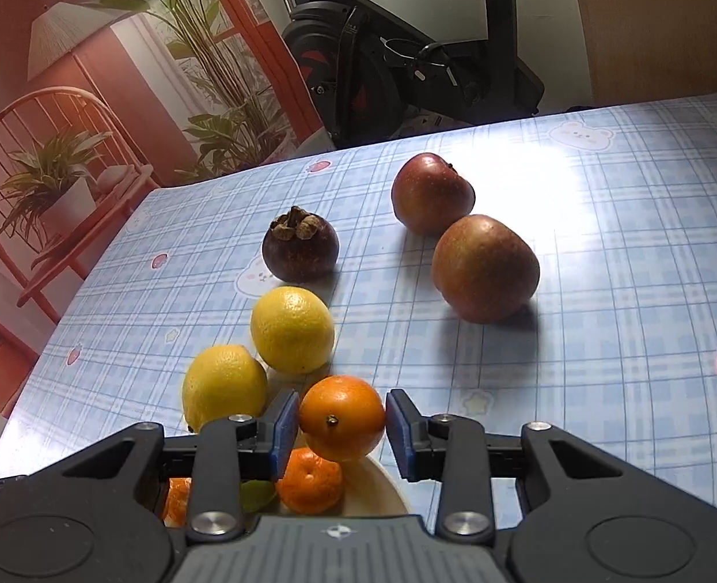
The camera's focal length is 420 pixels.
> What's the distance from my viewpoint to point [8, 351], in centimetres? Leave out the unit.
76.9
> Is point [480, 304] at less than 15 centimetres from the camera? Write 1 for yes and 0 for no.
0
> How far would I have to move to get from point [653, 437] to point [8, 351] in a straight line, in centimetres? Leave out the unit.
114.9
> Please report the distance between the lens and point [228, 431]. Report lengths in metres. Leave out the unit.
0.088
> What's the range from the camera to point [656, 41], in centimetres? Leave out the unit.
35.1
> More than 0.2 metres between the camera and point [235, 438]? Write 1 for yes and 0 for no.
0
